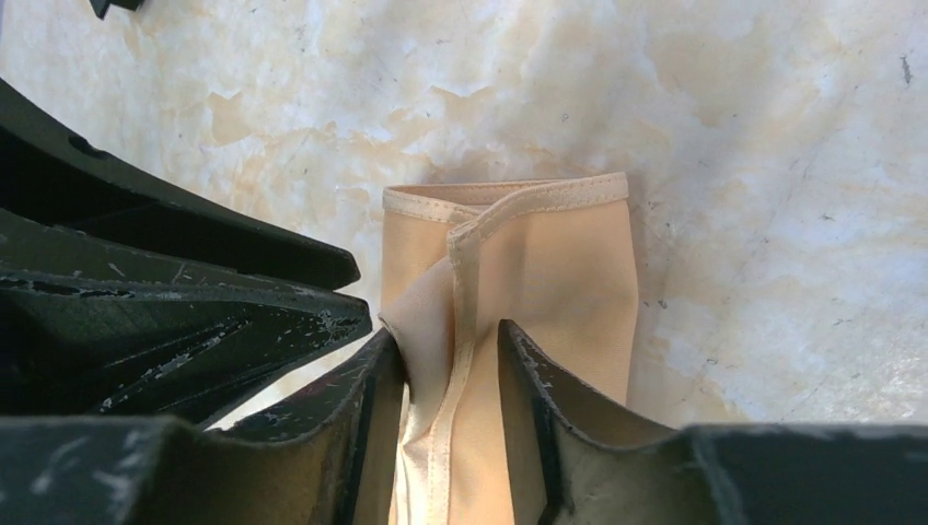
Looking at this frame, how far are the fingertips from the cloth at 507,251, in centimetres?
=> 3.1
